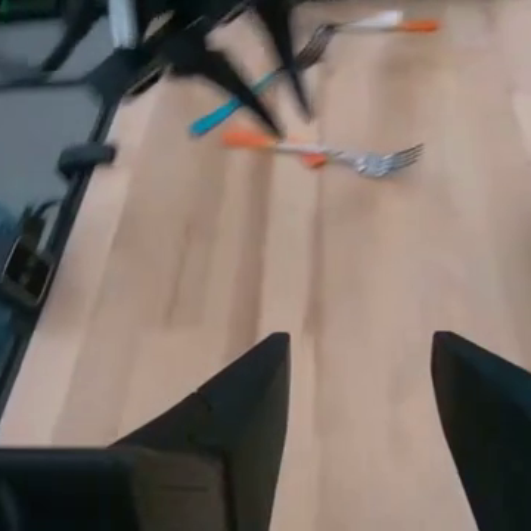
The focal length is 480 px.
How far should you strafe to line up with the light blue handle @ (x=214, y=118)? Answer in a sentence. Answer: Lining my fingers up with the light blue handle @ (x=214, y=118) takes a sideways move of 11.8 centimeters left.
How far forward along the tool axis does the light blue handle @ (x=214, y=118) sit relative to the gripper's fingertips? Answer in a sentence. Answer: The forward distance from the fingertips along the gripper's pointing direction to the light blue handle @ (x=214, y=118) is 43.1 centimeters.
